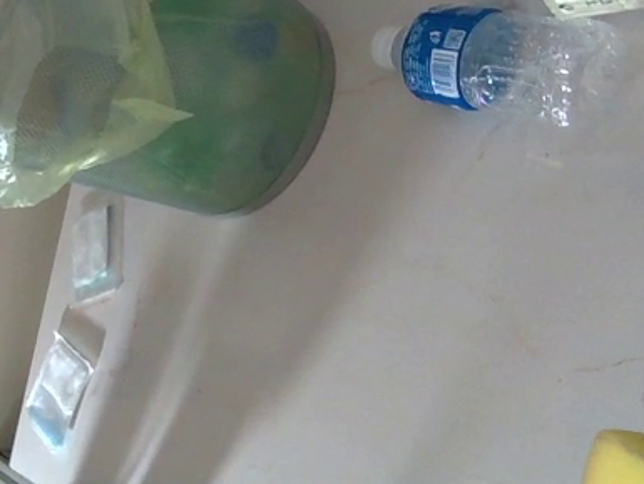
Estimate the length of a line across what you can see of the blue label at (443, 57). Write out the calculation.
Actual span ≈ 5.8 cm
Edges: (434, 100), (454, 7)
Apparent span = √((454 - 434)² + (100 - 7)²) = 95 px
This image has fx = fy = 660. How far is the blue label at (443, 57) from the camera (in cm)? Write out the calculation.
Distance = focal length · actual span / apparent span = 660 · 5.8 / 95 = 40.3 cm
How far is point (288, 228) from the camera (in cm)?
54.7
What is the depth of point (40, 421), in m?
0.743
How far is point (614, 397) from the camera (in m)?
0.347
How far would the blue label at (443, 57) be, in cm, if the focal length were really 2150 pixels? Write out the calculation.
Distance = focal length · actual span / apparent span = 2150 · 5.8 / 95 = 131.3 cm
